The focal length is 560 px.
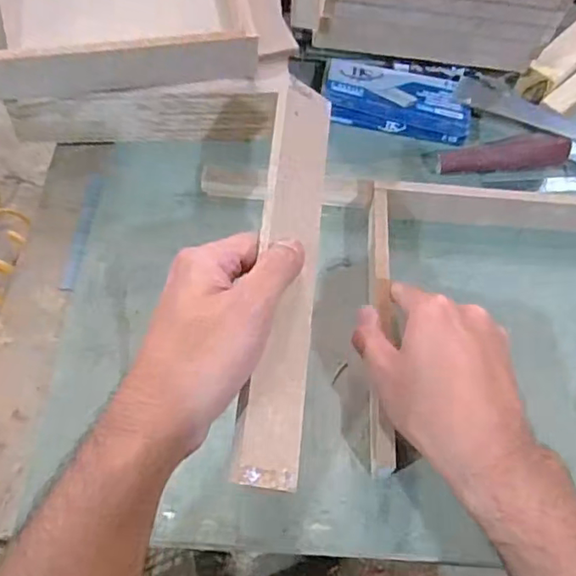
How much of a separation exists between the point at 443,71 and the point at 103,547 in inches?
17.96

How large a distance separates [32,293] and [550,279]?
0.379 meters

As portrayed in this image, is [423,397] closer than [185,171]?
Yes

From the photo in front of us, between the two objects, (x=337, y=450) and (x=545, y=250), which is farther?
(x=545, y=250)

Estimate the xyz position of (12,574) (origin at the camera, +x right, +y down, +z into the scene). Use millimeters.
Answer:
(-102, 106, 207)

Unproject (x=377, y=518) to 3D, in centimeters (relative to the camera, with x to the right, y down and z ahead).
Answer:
(5.3, 13.6, 33.0)

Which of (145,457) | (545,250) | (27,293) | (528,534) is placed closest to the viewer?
(145,457)

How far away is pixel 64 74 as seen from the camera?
39.6 cm

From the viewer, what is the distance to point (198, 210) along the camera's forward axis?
0.432 metres

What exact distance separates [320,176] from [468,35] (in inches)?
9.41

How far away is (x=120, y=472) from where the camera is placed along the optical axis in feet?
0.709

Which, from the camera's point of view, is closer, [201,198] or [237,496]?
[237,496]

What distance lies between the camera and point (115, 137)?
0.453m

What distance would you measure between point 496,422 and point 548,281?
0.636 ft

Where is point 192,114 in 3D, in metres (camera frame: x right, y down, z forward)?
(-0.075, -0.137, 0.439)

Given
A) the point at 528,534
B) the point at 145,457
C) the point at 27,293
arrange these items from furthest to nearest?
the point at 27,293 → the point at 528,534 → the point at 145,457

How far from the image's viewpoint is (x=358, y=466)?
1.124 ft

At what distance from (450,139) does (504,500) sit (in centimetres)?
31.0

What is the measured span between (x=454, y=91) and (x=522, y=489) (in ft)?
1.157

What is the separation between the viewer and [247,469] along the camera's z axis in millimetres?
245

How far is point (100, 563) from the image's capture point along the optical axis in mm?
213

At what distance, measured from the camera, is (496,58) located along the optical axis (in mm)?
477

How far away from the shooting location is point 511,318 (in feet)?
1.317
